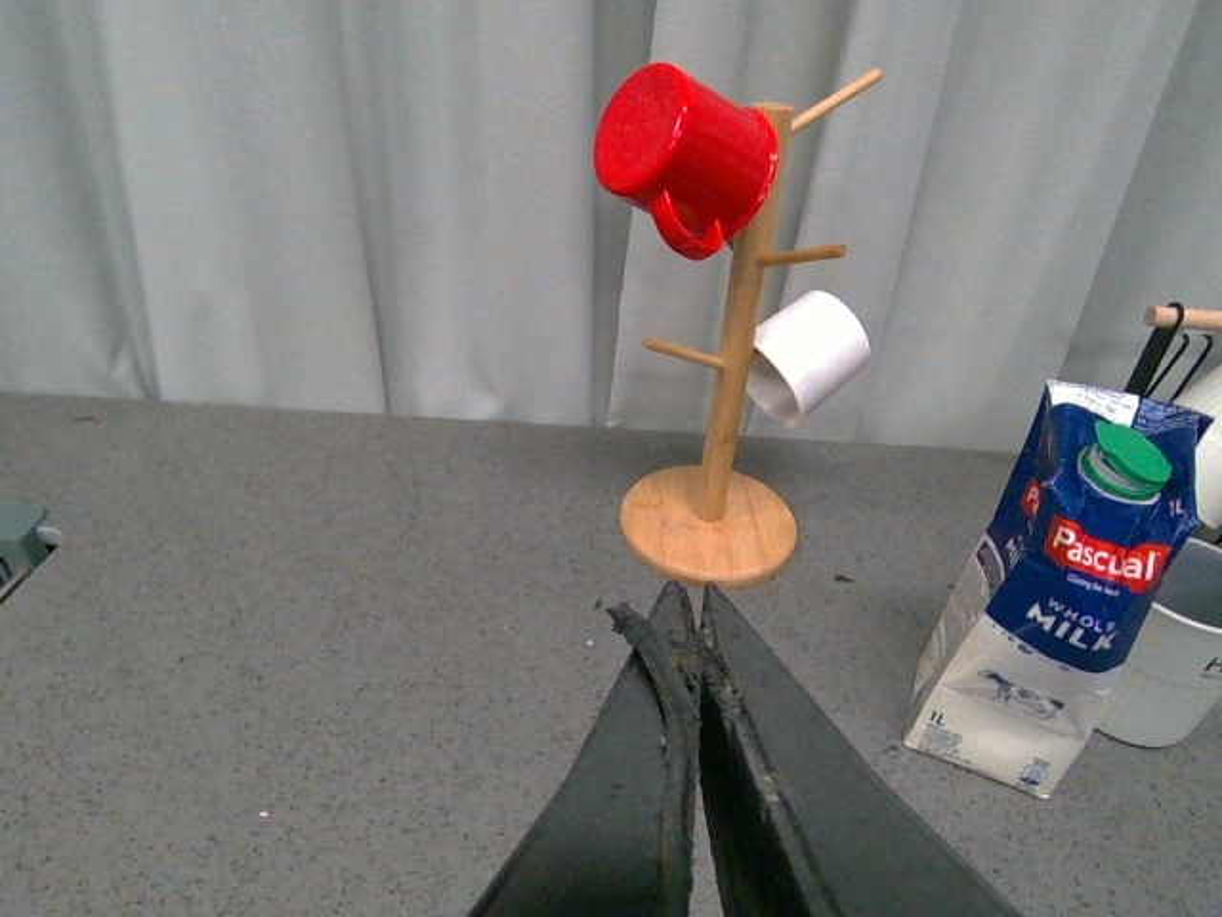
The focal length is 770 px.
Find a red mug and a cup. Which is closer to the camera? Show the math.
Red mug: at (684, 153), depth ≈ 36.0 cm
Cup: at (812, 344), depth ≈ 48.5 cm
Compare the depths: 36.0 < 48.5
Closer to the camera: red mug
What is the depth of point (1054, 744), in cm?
37.6
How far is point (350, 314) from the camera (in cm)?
63.1
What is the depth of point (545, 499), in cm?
59.0
